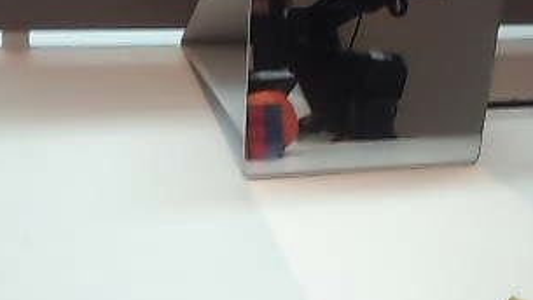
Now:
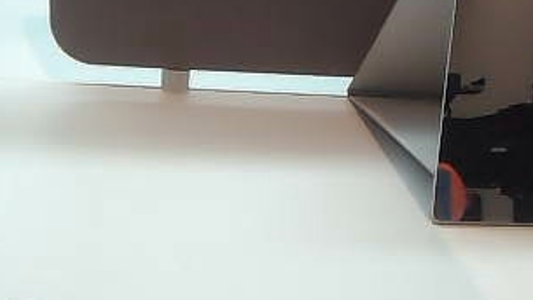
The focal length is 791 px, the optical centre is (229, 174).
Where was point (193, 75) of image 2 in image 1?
[31, 34]
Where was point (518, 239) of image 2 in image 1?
[314, 187]
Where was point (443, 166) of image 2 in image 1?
[249, 130]
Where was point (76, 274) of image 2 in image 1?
out of view
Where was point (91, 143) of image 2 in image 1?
out of view
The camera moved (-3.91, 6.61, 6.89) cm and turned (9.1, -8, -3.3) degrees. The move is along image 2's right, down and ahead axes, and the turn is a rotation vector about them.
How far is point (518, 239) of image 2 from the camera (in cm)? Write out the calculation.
Same point in image 1: (314, 187)
Lens distortion: small
Without the rotation = (314, 187) rotated by (-9.1, 8, 3.3) degrees = (426, 325)
Shift in x = 426 - 518 = -92 px
Pixels from centre = 426 - 229 = 197 px
Depth = (focal length * move right - pixels from centre * move ahead) / shift = (791 * (-3.91) - 197 * 6.89) / (-92) = (-3092.81 - 1357.33) / (-92) = -4450.14 / (-92) = 48.4 cm
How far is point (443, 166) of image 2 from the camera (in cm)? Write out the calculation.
Same point in image 1: (249, 130)
Lens distortion: small
Without the rotation = (249, 130) rotated by (-9.1, 8, 3.3) degrees = (360, 261)
Shift in y = 261 - 166 = 95 px
Pixels from centre = 261 - 174 = 87 px
Depth = (focal length * move down - pixels from centre * move ahead) / shift = (791 * 6.61 - 87 * 6.89) / 95 = (5228.51 - 599.43) / 95 = 4629.08 / 95 = 48.7 cm
